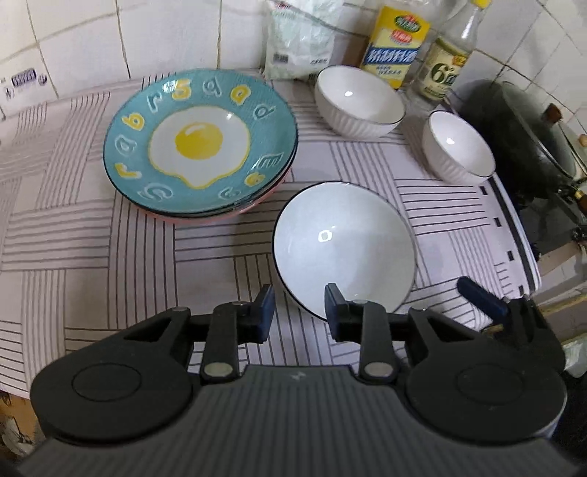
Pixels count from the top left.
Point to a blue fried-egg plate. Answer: (200, 146)
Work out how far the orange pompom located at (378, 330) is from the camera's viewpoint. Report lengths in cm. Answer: Not visible
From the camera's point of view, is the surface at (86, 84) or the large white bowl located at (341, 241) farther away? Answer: The surface at (86, 84)
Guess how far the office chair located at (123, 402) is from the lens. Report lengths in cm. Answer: Not found
